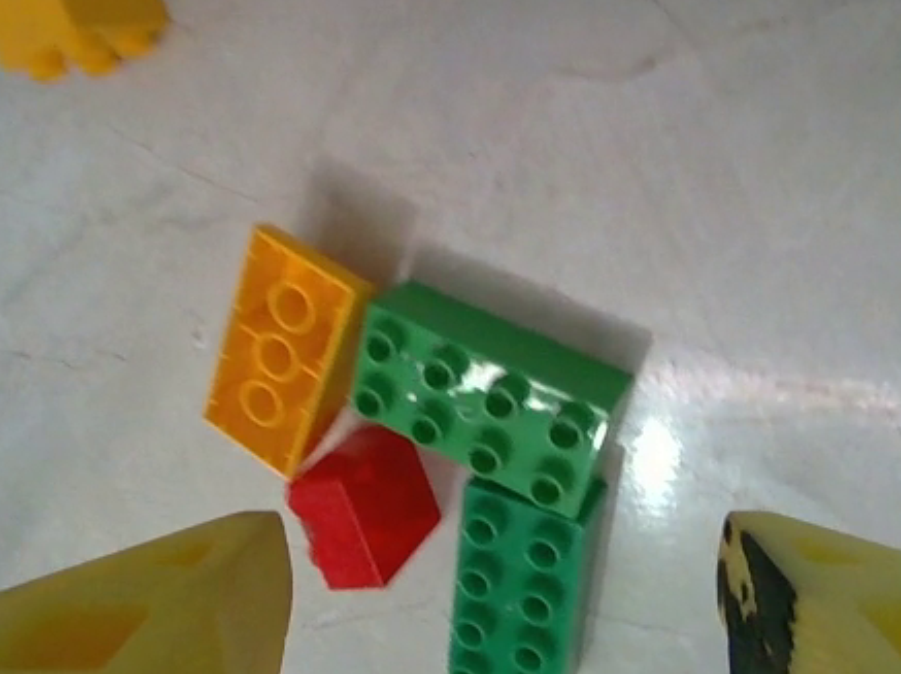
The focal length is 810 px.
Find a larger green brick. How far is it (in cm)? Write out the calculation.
Pixel: (479, 388)
Endpoints: (362, 340), (603, 448)
Size in pixels = √((603 - 362)² + (448 - 340)²) = 264 px
Real size ≈ 6.2 cm
Distance = focal length × real size / size in pixels = 810 × 6.2 / 264 = 19.0 cm
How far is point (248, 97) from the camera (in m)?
0.217
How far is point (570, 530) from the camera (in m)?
0.188
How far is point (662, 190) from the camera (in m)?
0.176
